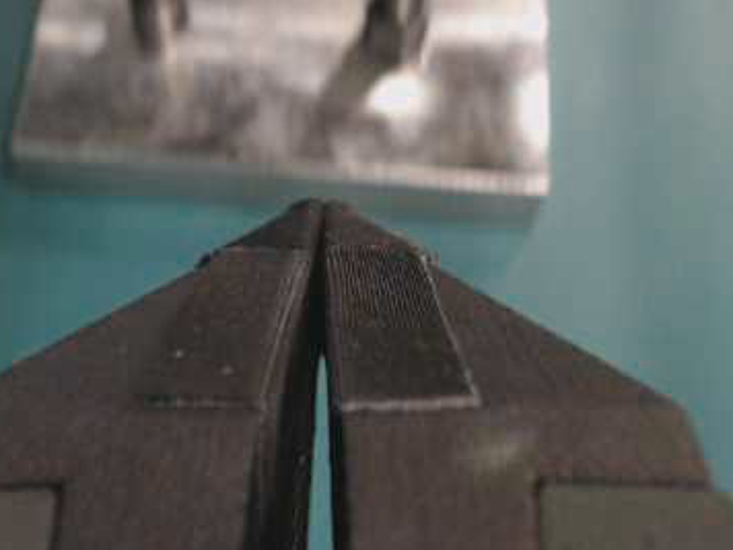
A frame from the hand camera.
distance the plate seen at (272, 114) and the spot at pixel (717, 1) -> 138 millimeters
Please compute the straight-line distance between the spot at pixel (705, 421) and the spot at pixel (52, 83). -> 180 millimeters
How far does the plate seen at (272, 114) lie from the point of view of this shot? -> 324 millimeters
